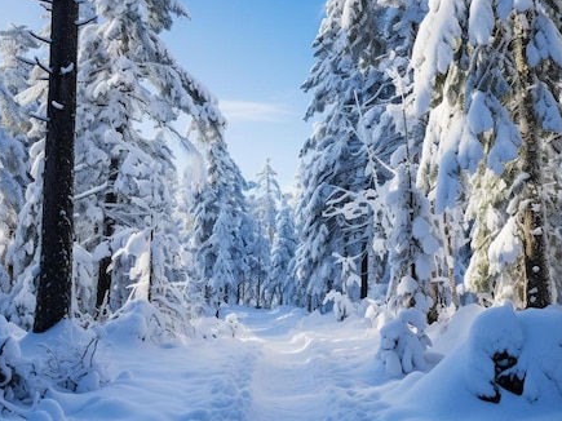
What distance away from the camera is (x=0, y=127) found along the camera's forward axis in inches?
751

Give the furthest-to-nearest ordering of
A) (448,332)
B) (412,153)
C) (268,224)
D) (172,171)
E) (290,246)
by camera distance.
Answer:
(268,224) > (290,246) > (172,171) > (412,153) > (448,332)

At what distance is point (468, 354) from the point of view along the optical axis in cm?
597

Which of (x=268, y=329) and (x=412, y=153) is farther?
(x=268, y=329)

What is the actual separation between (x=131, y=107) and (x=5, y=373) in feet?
35.3

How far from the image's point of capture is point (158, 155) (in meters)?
16.2

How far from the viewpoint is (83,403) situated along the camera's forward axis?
5.67m

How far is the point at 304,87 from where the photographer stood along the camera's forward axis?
24.8 m

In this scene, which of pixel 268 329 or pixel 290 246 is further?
pixel 290 246

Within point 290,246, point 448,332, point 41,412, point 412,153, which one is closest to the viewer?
point 41,412

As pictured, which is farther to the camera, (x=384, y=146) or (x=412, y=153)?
(x=384, y=146)

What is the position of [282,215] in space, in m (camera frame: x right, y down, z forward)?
(0.11, 0.51, 51.98)

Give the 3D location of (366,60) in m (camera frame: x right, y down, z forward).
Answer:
(2.78, -4.92, 16.05)

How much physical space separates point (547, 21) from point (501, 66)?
944 mm

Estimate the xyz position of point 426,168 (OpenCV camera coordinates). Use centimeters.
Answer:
(306, -87, 1025)

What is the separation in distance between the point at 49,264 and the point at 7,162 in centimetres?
1356

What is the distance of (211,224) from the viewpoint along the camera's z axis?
4202 centimetres

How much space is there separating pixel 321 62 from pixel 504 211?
16142 mm

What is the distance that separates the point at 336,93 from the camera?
915 inches

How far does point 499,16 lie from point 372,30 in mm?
6976

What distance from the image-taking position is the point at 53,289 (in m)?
7.98

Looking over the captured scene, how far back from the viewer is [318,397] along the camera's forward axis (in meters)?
7.27

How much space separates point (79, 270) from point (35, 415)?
9643 millimetres
